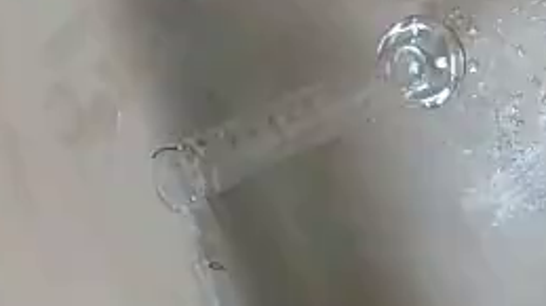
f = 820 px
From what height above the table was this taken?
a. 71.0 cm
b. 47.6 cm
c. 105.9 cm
b.
